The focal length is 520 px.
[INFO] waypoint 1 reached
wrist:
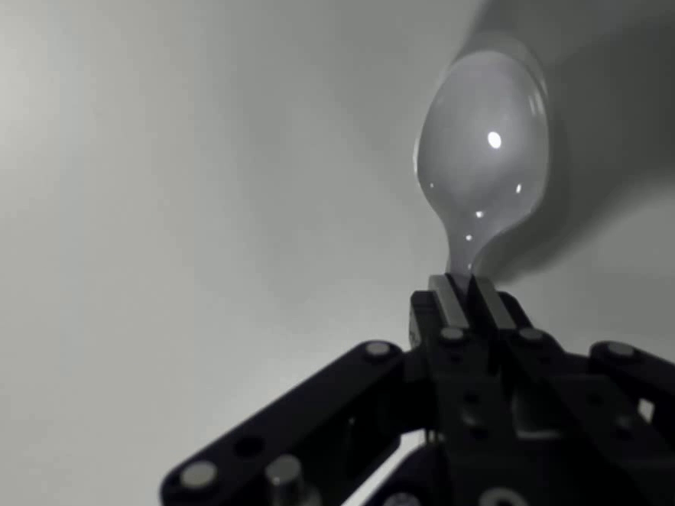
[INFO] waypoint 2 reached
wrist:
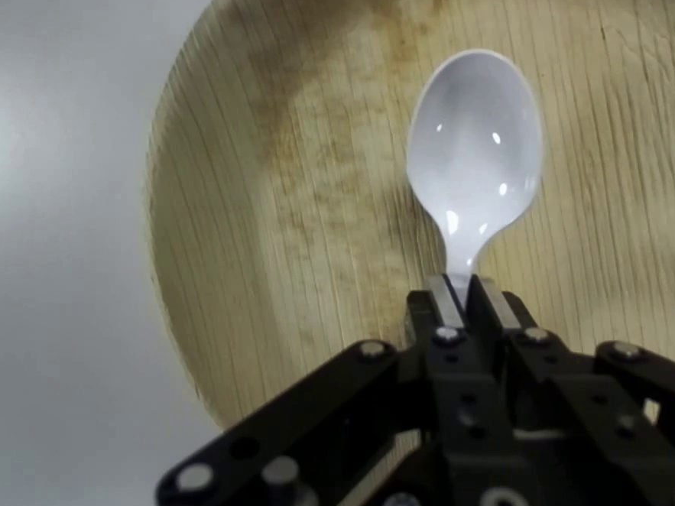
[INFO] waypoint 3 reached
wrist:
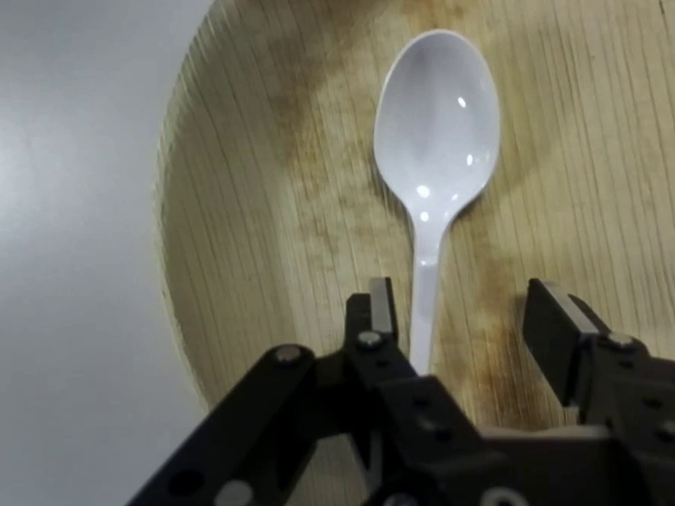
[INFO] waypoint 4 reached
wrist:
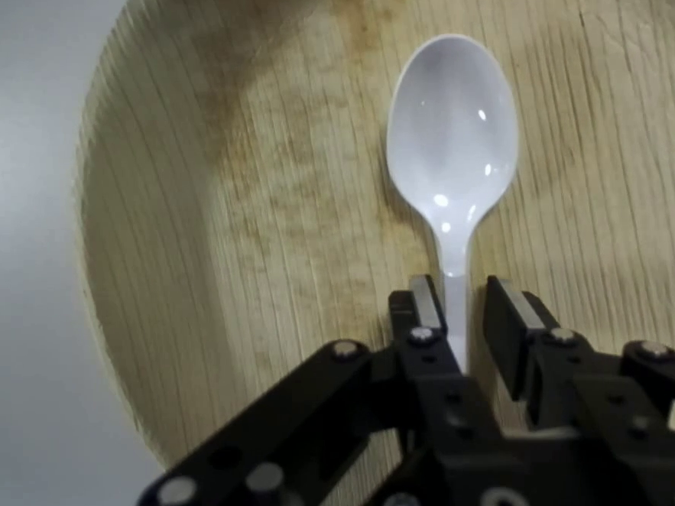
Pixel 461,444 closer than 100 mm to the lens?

Yes.

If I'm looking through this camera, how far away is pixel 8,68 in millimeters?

I'd say 201 mm.

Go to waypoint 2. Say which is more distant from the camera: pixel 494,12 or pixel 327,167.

Pixel 327,167, by depth.

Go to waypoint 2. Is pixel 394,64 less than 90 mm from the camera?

No.

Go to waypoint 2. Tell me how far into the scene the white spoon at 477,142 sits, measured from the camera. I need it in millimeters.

Depth: 165 mm.

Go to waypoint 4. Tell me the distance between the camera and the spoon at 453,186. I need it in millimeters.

It's about 168 mm away.

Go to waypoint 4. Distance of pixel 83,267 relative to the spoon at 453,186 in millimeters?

Somewhere around 127 mm.

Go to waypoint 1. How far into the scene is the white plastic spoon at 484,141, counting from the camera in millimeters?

Roughly 158 mm.

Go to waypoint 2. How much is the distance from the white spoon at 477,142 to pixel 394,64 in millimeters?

Roughly 40 mm in a straight line.

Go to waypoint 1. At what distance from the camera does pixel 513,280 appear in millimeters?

Estimated at 171 mm.

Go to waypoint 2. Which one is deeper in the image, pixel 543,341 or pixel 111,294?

Looks like pixel 111,294.

